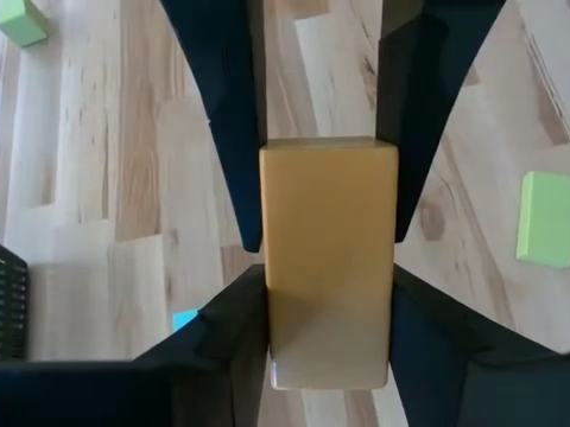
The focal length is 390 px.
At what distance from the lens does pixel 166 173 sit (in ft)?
1.02

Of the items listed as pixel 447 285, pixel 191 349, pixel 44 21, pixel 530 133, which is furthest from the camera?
pixel 44 21

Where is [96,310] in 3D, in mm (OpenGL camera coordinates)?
(-139, -71, -283)

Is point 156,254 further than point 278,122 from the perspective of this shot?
No

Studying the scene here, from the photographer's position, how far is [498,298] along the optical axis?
0.808 feet

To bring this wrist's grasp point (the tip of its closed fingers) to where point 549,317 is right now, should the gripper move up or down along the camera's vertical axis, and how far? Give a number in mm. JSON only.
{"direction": "down", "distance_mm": 46}

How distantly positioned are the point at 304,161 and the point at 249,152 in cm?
1.2

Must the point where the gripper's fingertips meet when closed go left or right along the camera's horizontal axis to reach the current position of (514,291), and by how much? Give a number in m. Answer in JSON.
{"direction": "right", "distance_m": 0.138}

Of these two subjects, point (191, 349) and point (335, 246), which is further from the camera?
point (335, 246)

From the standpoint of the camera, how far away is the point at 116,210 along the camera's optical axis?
0.31m

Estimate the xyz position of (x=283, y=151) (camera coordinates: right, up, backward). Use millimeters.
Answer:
(0, 13, -83)

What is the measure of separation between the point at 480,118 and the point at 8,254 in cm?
36.2

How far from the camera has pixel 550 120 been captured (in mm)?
280

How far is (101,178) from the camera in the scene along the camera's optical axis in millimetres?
319

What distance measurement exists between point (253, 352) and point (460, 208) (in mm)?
233

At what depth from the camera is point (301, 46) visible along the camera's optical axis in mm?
332

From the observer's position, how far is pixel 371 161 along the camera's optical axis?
0.08 meters

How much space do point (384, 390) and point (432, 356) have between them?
0.19 meters

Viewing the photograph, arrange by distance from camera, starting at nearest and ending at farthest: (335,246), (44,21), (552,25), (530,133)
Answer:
(335,246) < (530,133) < (552,25) < (44,21)

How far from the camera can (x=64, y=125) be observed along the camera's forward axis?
34.2 centimetres

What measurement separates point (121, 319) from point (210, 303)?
0.23m

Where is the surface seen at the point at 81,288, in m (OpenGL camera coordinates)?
(-0.154, -0.057, -0.290)

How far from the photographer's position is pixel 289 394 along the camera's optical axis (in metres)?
0.25

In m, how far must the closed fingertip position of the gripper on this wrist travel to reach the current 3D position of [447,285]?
0.18

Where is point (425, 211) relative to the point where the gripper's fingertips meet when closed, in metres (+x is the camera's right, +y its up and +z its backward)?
(0.088, 0.021, -0.163)

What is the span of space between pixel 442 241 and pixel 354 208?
0.664 feet

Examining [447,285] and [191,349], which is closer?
[191,349]
